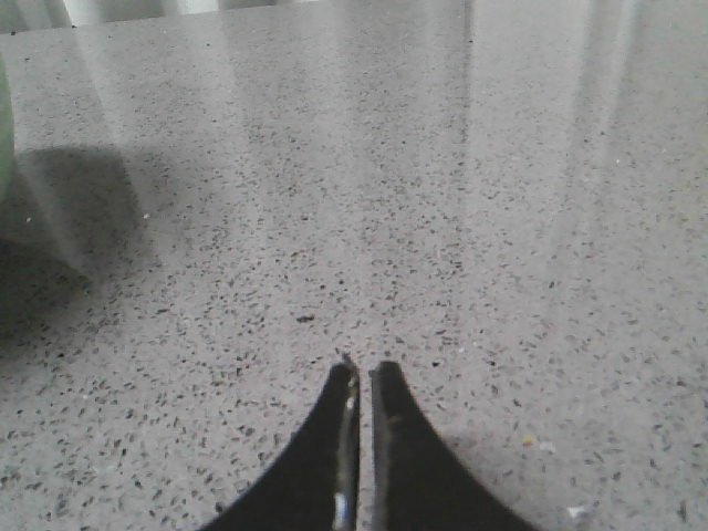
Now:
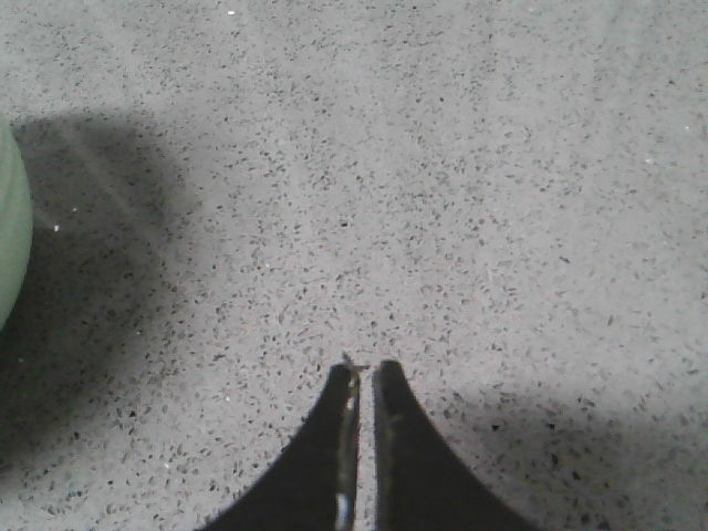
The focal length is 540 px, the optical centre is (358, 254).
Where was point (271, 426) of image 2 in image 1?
[206, 364]
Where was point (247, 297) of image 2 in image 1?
[202, 268]
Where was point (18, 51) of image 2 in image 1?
[33, 110]
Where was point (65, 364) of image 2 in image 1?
[5, 316]
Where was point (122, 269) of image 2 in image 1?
[84, 248]
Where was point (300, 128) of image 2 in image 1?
[275, 158]
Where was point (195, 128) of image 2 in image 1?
[179, 157]
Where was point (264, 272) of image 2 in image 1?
[223, 251]
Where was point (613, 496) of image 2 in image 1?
[555, 418]
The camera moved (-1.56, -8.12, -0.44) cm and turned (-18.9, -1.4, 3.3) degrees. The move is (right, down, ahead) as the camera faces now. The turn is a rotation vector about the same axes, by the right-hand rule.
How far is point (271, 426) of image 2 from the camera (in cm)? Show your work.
Match in image 1: (206, 364)
Lens distortion: small
Corrected for the turn = (206, 364) rotated by (18.9, 1.4, -3.3) degrees = (224, 192)
Parallax in y = 192 - 426 = -234 px
Pixels from centre = 192 - 254 = -62 px
Depth = (focal length × move down - pixels from centre × move ahead) / parallax = (540 × (-8.12) - (-62) × (-0.44)) / (-234) = (-4384.8 - 27.28) / (-234) = -4412.08 / (-234) = 18.9 cm
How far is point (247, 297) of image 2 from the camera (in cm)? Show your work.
Match in image 1: (202, 268)
Lens distortion: small
Corrected for the turn = (202, 268) rotated by (18.9, 1.4, -3.3) degrees = (205, 94)
Parallax in y = 94 - 297 = -203 px
Pixels from centre = 94 - 254 = -160 px
Depth = (focal length × move down - pixels from centre × move ahead) / parallax = (540 × (-8.12) - (-160) × (-0.44)) / (-203) = (-4384.8 - 70.4) / (-203) = -4455.2 / (-203) = 21.9 cm
